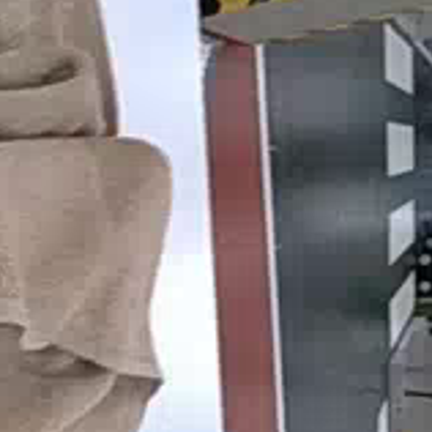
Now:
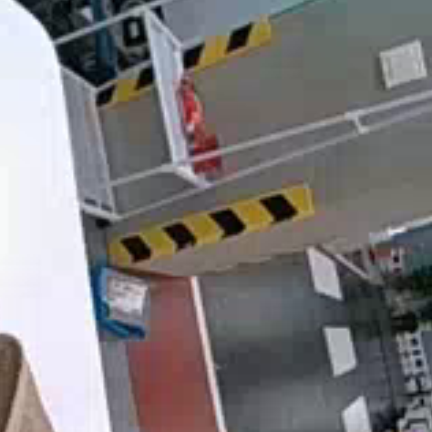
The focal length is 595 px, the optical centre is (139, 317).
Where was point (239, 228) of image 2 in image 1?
out of view
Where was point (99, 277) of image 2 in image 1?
hidden
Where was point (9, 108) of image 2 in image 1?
out of view
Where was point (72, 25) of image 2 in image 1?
out of view
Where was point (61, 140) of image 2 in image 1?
out of view
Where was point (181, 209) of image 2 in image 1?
out of view
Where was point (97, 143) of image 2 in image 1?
out of view
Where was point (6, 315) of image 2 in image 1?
out of view
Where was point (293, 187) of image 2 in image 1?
out of view
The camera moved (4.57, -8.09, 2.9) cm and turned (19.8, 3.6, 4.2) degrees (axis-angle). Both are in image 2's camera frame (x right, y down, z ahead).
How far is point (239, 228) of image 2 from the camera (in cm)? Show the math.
Same point in image 1: out of view, so can't triangulate
Estimated depth ≈ 213.5 cm
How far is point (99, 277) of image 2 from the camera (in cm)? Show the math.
Same point in image 1: hidden, so can't triangulate
Estimated depth ≈ 211.2 cm
